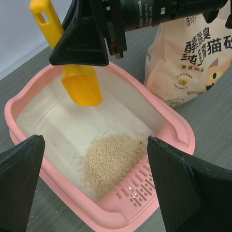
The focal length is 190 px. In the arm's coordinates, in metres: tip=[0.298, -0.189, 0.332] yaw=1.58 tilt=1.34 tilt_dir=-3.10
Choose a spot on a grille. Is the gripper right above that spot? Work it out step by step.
Grille: pixel (136, 190)
Where the gripper would land: (112, 186)
Error right in the picture ≈ 0.046 m
Error up in the picture ≈ -0.017 m
Picture right, in the arm's axes = (cos(yaw), sin(yaw)) = (cos(1.58), sin(1.58)) = (-0.009, 1.000)
Picture up, in the arm's axes = (-sin(yaw), cos(yaw)) = (-1.000, -0.009)
Move = error right · picture right + error up · picture up = 0.046 · (-0.009, 1.000) + (-0.017) · (-1.000, -0.009) = (0.017, 0.046) m
Target = tip + move = (0.298, -0.189) + (0.017, 0.046) = (0.315, -0.143) m
Length of the move = √(0.017² + 0.046²) = 0.049 m
Lined up (within 0.02 m)? 0.049 ≥ 0.02, so no
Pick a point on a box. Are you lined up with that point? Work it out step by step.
Box: pixel (125, 113)
Where the gripper would land: (112, 186)
Error right in the picture ≈ 0.041 m
Error up in the picture ≈ 0.178 m
Picture right, in the arm's axes = (cos(yaw), sin(yaw)) = (cos(1.58), sin(1.58)) = (-0.009, 1.000)
Picture up, in the arm's axes = (-sin(yaw), cos(yaw)) = (-1.000, -0.009)
Move = error right · picture right + error up · picture up = 0.041 · (-0.009, 1.000) + 0.178 · (-1.000, -0.009) = (-0.178, 0.039) m
Target = tip + move = (0.298, -0.189) + (-0.178, 0.039) = (0.120, -0.150) m
Length of the move = √((-0.178)² + 0.039²) = 0.182 m
Lined up (within 0.02 m)? 0.182 ≥ 0.02, so no
